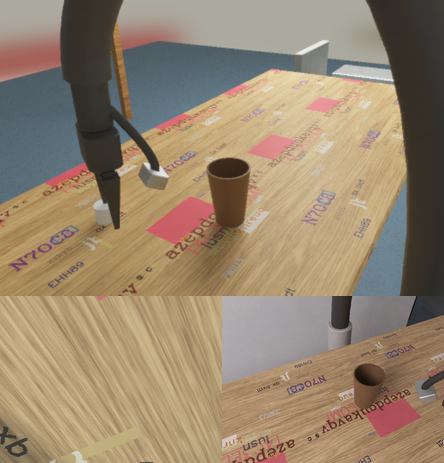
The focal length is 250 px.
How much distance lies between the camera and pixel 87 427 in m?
0.11

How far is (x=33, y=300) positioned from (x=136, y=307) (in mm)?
35

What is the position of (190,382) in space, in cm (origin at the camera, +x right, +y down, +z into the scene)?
(3.2, 0.1, 10.0)

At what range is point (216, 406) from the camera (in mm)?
106

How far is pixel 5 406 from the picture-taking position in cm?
10.7

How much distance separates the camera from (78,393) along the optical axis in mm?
103

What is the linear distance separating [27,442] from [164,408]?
64mm

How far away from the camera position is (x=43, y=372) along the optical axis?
0.324 feet

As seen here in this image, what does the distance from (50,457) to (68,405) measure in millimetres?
32

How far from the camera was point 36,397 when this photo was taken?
0.343ft

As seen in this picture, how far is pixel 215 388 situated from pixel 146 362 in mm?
31

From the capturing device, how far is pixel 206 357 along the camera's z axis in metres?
0.10

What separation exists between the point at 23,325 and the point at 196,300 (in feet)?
0.20

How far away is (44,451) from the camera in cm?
11.9

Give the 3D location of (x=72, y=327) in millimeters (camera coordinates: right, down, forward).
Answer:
(-14, -18, 90)

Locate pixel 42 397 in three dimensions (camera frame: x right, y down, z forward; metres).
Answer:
(-0.028, 0.007, 0.105)

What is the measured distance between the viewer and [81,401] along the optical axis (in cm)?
10.5
